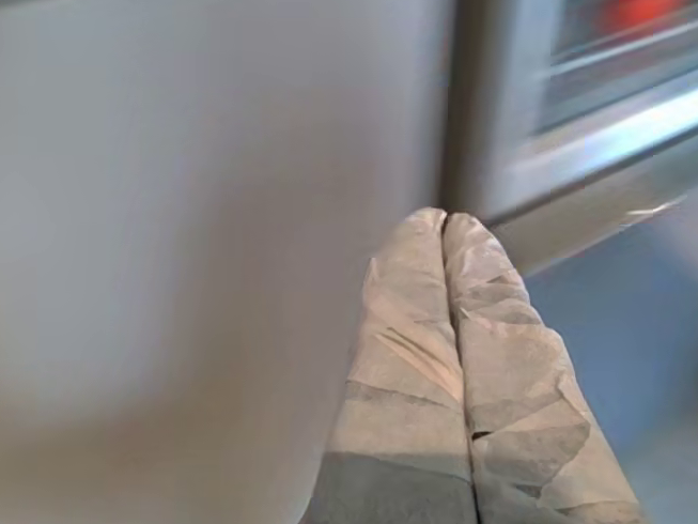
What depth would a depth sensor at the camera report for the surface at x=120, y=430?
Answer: ~56.9 centimeters
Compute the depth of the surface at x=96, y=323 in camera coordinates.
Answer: ~47.7 centimeters
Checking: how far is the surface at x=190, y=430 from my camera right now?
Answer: ~62.0 centimeters
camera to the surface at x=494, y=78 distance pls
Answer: ~50.7 centimeters
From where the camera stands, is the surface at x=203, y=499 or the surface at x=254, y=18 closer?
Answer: the surface at x=254, y=18
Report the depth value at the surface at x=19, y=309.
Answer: ~43.6 centimeters
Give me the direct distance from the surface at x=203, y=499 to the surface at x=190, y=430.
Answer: ~13.1 centimeters
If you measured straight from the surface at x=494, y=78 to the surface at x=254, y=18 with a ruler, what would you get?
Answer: ~19.6 centimeters
